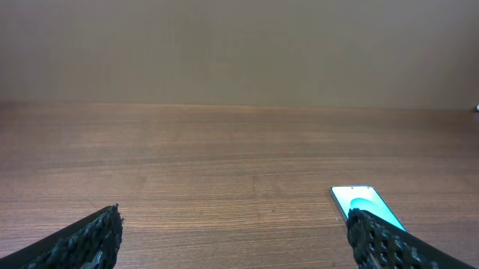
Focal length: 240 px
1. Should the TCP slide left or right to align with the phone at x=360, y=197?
Right.
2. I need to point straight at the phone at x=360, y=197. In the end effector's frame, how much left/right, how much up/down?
Right: 0.176m, down: 0.165m.
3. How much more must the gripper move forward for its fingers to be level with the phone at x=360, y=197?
0.206m.
